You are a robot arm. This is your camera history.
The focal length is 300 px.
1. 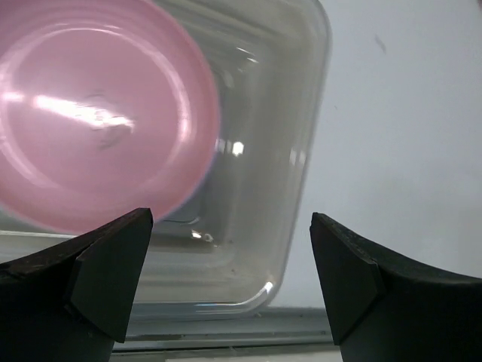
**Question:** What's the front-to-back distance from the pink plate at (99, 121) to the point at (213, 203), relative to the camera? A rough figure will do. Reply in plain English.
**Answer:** Depth difference is 0.09 metres.

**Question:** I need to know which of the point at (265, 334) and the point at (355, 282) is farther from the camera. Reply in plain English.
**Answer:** The point at (265, 334) sits farther back.

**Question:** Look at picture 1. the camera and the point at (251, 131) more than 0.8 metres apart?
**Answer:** no

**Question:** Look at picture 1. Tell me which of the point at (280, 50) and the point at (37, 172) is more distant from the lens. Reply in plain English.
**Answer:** The farther one is the point at (280, 50).

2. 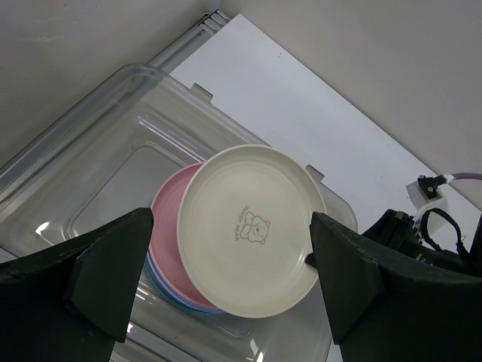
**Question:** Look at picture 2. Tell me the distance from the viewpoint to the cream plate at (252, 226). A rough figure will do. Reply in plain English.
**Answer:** I'd say 0.36 metres.

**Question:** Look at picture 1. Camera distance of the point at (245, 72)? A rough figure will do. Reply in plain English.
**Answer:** It's about 0.34 metres away.

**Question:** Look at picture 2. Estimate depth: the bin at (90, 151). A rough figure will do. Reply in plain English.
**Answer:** Close to 0.42 metres.

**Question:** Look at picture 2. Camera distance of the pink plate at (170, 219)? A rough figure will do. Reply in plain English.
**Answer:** Approximately 0.37 metres.

